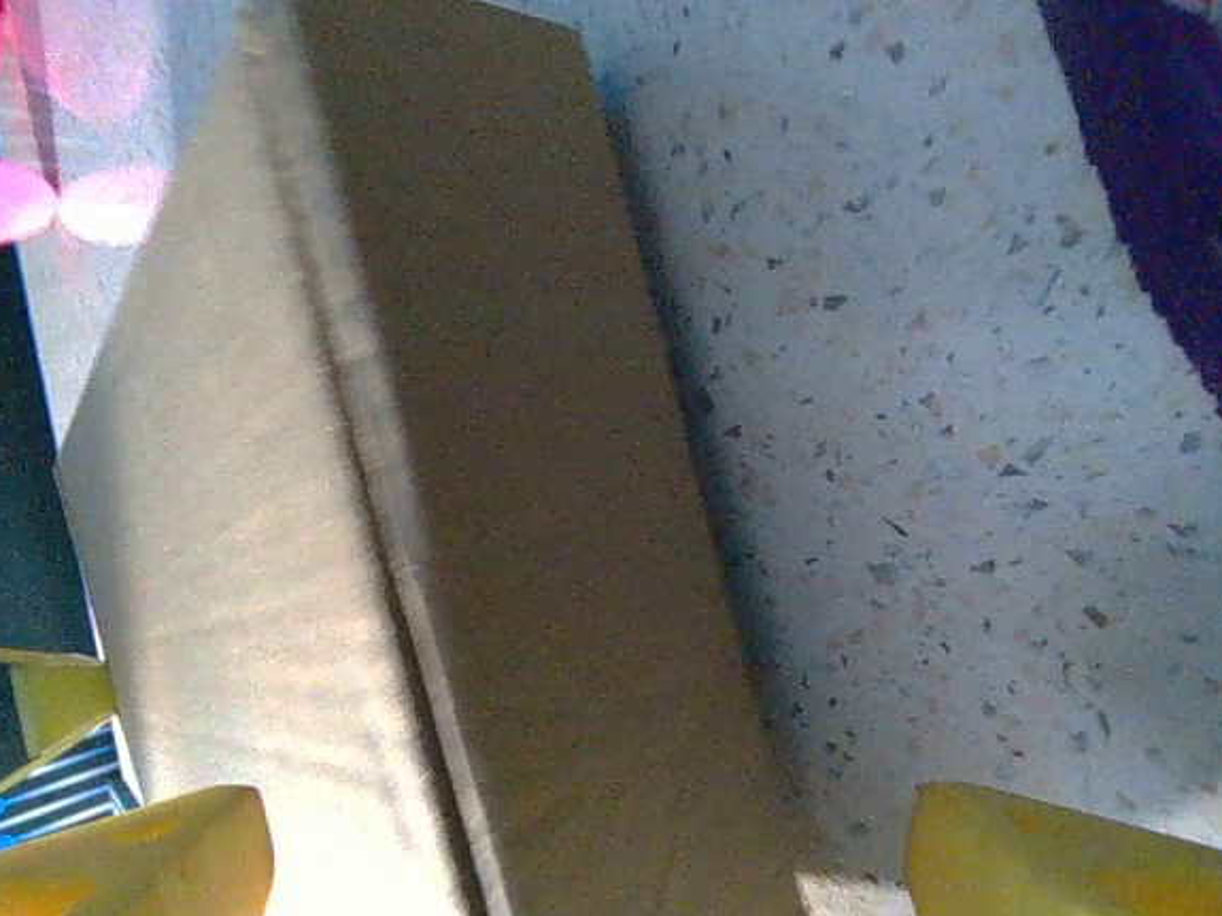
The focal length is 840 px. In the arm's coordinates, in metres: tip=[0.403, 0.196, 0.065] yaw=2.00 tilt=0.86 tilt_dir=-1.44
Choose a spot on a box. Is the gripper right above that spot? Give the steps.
Box: at (381, 487)
Going straight down, the gripper lands at: (847, 686)
Offset right in the image ~ -0.025 m
Offset up in the image ~ 0.036 m
Image right, in the arm's axes = (cos(yaw), sin(yaw)) = (cos(2.00), sin(2.00)) = (-0.416, 0.909)
Image up, in the arm's axes = (-sin(yaw), cos(yaw)) = (-0.909, -0.416)
Move = offset right * image right + offset up * image up = -0.025 * (-0.416, 0.909) + 0.036 * (-0.909, -0.416) = (-0.022, -0.038) m
Goal = tip + move = (0.403, 0.196) + (-0.022, -0.038) = (0.381, 0.158) m
Distance to move = sqrt((-0.022)**2 + (-0.038)**2) = 0.044 m
Lined up (within 0.02 m)? 0.044 >= 0.02, so no
